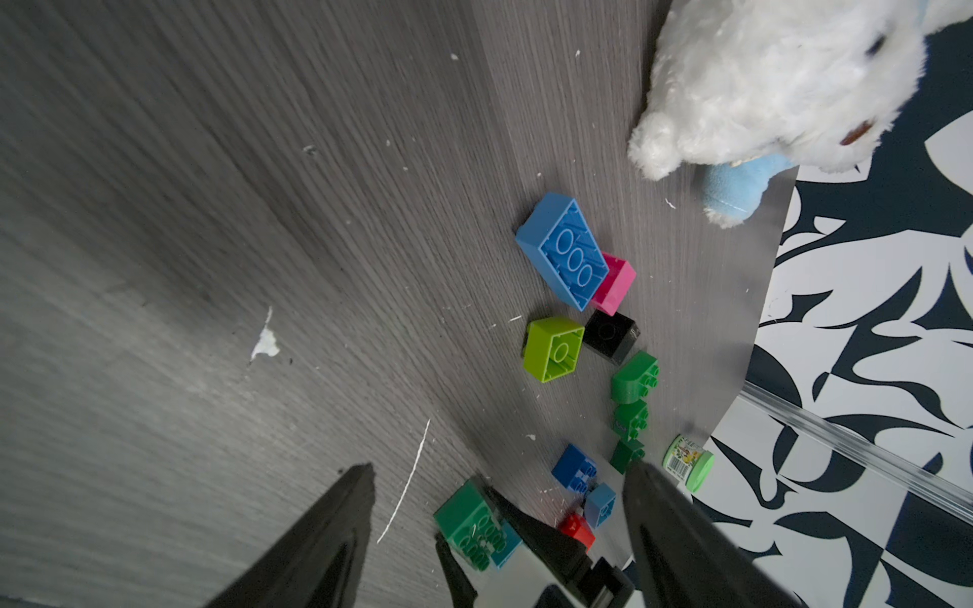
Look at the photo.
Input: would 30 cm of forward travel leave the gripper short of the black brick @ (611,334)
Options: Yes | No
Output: No
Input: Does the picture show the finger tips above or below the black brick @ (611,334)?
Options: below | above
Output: below
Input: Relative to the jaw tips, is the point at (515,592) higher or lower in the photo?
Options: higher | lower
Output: lower
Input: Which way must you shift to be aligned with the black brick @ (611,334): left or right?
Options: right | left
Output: right
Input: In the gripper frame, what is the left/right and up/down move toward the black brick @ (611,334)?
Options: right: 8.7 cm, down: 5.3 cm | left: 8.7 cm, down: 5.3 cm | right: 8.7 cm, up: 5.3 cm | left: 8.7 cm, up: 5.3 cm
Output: right: 8.7 cm, down: 5.3 cm
